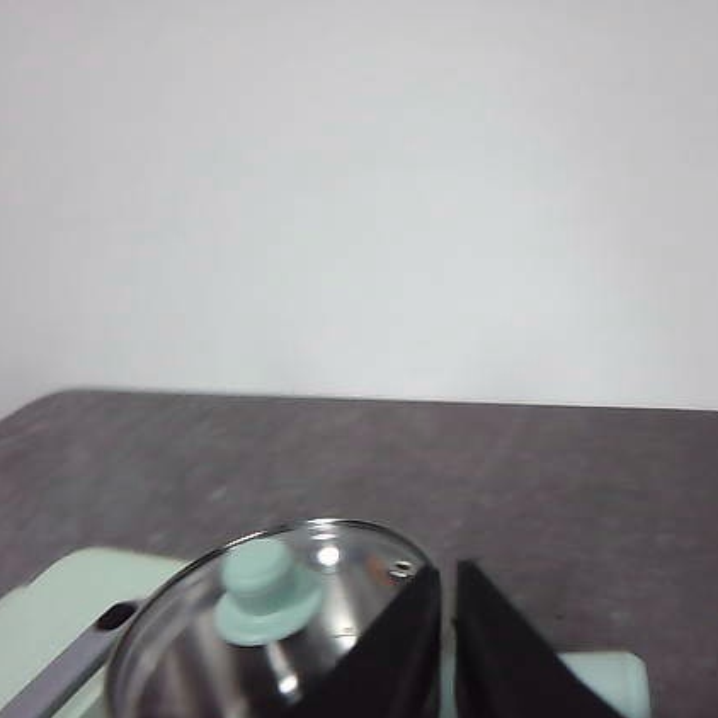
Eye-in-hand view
Input: The gripper must shift which way to line up with the lid at (269, 638), left or right? Reply in plain English.
Output: For alignment with the lid at (269, 638), the direction of travel is left.
Input: From the end effector's own viewpoint, up or down to point at the lid at (269, 638)? Reply in plain English.
Output: To point straight at the lid at (269, 638), the robot's hand shifts in its camera picture down.
Input: tcp to the lid at (269, 638) along the approach axis, how far
Reply in plain English.
Output: The lid at (269, 638) lies ahead of the gripper tips, along the gripper axis, by 16.8 centimetres.
